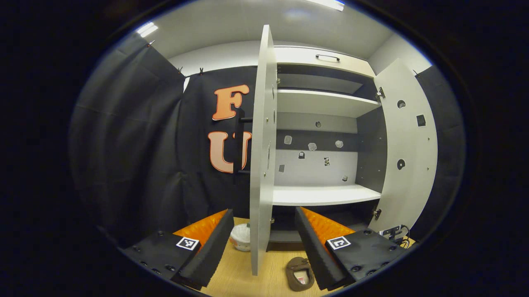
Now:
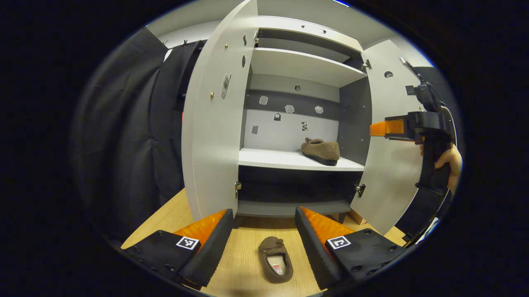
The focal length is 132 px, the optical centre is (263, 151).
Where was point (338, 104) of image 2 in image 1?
[356, 135]
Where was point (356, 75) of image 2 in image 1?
[371, 105]
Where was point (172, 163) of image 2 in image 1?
[200, 194]
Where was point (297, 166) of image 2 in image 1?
[322, 201]
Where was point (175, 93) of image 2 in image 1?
[199, 126]
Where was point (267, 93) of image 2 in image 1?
[290, 132]
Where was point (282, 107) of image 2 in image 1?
[306, 145]
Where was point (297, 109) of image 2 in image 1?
[319, 146]
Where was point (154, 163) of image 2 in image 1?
[182, 193]
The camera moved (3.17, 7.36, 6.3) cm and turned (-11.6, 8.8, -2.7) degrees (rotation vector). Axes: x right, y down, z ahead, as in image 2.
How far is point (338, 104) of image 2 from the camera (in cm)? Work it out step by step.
Match in image 1: (356, 135)
Lens distortion: too large to triangulate
Depth by eye ~ 58.2 cm
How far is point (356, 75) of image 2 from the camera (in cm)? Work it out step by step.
Match in image 1: (371, 105)
Lens distortion: too large to triangulate
Depth by eye ~ 36.7 cm
